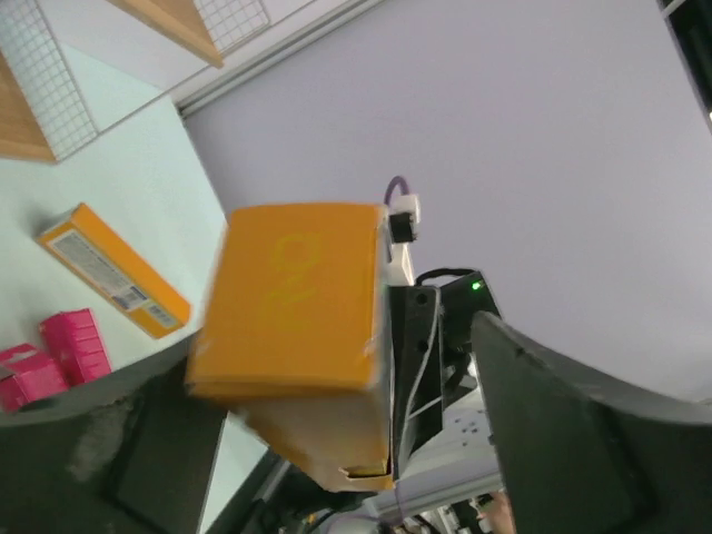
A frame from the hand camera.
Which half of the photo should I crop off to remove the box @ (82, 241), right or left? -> left
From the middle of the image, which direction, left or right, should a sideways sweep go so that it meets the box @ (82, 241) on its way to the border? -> left
